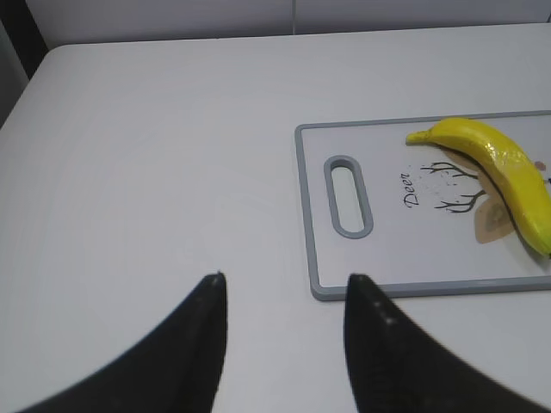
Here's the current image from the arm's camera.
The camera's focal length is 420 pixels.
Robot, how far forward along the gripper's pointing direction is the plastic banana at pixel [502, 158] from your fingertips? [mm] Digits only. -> 311
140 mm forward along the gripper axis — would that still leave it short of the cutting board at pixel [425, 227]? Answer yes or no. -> Yes.
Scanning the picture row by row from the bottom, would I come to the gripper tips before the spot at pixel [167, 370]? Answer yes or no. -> No.
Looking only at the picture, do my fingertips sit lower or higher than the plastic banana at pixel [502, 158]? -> Lower.
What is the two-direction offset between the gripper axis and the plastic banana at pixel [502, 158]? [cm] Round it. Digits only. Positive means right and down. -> +22, +4
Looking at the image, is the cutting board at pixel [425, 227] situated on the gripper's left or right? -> right
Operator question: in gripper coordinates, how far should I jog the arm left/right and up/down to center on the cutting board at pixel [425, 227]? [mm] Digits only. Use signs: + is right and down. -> +140, +102
